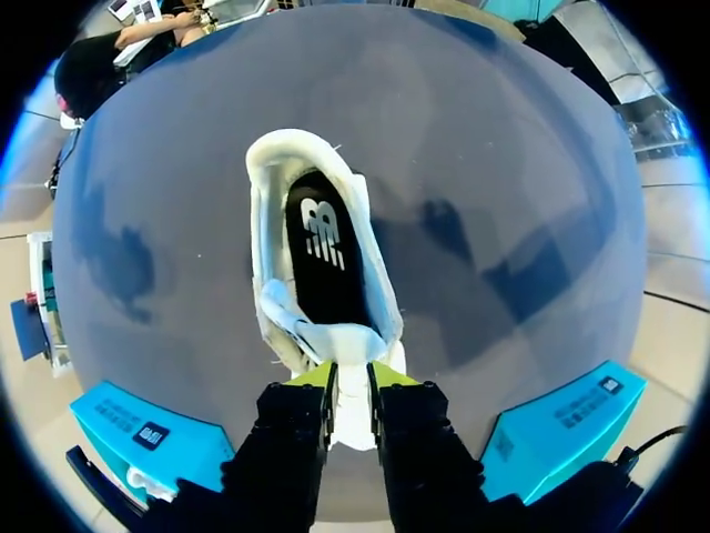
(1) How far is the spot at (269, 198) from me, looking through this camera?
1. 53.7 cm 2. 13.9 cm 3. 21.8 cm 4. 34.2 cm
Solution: 2. 13.9 cm
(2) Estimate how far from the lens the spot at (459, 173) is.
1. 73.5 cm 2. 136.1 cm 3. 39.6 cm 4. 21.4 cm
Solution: 4. 21.4 cm
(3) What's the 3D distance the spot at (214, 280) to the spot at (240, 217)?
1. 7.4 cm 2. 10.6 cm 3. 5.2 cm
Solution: 1. 7.4 cm
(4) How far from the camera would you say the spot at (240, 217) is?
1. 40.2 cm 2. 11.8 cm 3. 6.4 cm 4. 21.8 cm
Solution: 4. 21.8 cm
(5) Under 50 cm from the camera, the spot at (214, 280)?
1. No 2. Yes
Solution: 2. Yes
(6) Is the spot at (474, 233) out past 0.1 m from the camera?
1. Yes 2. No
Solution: 1. Yes
